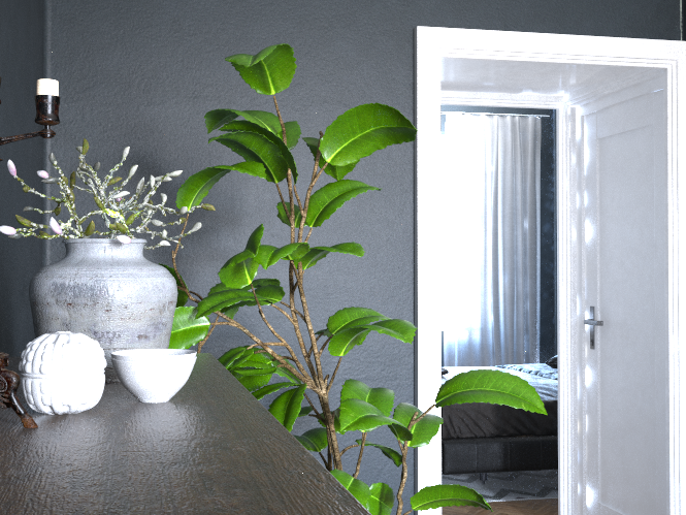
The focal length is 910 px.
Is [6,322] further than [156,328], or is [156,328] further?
[6,322]

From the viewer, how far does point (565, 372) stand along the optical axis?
15.2 feet

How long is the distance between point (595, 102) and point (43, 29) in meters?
2.61

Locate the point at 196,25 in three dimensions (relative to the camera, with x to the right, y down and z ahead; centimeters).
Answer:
(-53, -85, 332)

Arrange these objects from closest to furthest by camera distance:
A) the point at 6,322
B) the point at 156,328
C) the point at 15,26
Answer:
the point at 156,328, the point at 6,322, the point at 15,26

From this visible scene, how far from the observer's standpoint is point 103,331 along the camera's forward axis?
4.70 feet

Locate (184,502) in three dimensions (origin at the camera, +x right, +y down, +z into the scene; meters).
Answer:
(-0.12, 0.19, 0.71)

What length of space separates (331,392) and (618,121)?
1950mm

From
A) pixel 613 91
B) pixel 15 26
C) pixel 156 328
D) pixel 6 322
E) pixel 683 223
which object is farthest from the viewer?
pixel 613 91

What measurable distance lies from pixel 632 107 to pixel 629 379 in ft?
4.04

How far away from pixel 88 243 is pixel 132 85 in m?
1.91

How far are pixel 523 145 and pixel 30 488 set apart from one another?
320 inches

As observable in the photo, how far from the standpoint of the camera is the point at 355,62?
3455mm

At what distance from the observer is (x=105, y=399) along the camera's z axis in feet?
4.17

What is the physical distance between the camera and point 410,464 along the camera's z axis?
348 centimetres

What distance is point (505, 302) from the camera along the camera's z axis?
27.8 feet

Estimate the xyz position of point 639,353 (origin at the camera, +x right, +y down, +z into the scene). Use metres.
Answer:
(1.32, 0.43, 4.13)

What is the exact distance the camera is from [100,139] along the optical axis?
3.24 meters

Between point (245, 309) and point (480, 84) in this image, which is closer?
point (245, 309)

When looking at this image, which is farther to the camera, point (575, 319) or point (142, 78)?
point (575, 319)

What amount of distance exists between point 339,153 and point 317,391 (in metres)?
0.60

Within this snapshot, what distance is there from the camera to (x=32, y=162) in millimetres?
2818

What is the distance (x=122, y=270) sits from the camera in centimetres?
145
